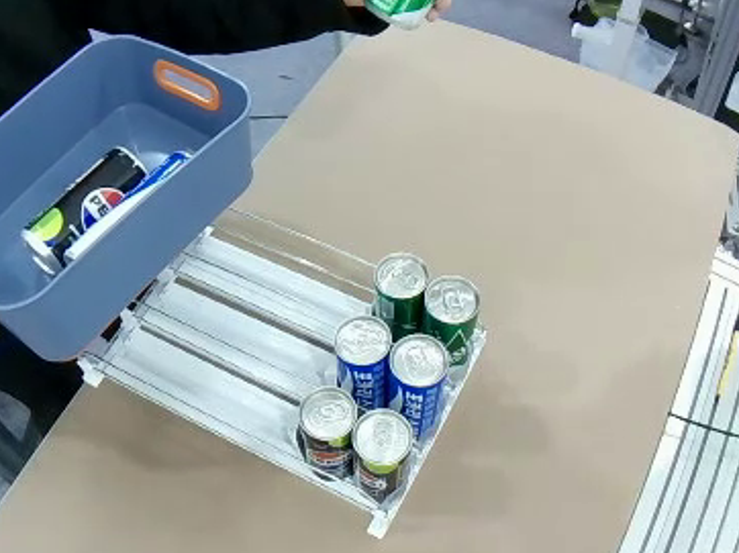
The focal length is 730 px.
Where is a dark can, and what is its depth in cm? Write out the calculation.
Location: (382, 433)
Edge pixels: (356, 457), (409, 457)
Apparent span = 409 − 356 = 53 px
True span ≈ 4.5 cm
Distance = focal length × true span / apparent span = 730 × 4.5 / 53 = 62.0 cm
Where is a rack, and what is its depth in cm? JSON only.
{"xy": [225, 341], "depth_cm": 81.7}
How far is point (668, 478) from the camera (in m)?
0.83
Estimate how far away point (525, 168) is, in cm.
90.0
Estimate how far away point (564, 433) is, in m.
0.74
